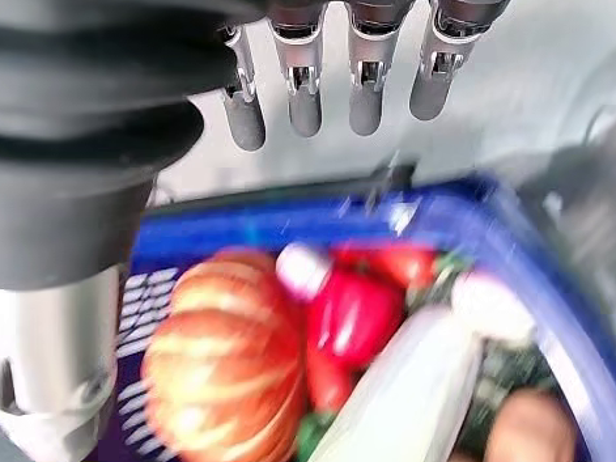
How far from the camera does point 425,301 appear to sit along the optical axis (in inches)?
14.91

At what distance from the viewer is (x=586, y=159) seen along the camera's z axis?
416 millimetres

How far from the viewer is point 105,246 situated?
6.3cm

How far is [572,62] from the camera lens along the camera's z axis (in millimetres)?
414

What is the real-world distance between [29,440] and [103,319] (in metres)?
0.024

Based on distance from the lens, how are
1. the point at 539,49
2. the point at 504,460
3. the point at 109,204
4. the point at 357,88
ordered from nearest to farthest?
the point at 109,204, the point at 357,88, the point at 504,460, the point at 539,49

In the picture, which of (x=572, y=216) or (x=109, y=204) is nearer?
(x=109, y=204)

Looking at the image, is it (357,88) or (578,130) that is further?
(578,130)

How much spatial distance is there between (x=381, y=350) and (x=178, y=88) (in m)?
0.356

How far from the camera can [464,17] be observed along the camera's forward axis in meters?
0.099

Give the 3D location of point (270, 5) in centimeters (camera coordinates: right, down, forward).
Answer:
(-0.6, -3.4, 6.2)

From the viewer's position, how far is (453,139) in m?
0.484

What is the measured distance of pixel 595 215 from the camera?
16.55 inches

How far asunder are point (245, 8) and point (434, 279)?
13.83 inches

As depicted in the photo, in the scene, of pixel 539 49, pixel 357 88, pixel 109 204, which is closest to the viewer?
pixel 109 204

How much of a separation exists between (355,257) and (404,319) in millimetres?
75

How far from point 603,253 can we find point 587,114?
14.6 centimetres

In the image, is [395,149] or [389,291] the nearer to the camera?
[389,291]

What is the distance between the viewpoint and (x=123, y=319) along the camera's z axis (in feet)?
1.451

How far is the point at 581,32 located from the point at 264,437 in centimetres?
50.2

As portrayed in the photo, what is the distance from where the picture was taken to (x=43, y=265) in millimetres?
58

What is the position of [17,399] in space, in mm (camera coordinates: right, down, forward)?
(-44, 26, 66)

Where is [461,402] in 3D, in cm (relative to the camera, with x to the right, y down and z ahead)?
(12.2, 13.6, 32.3)
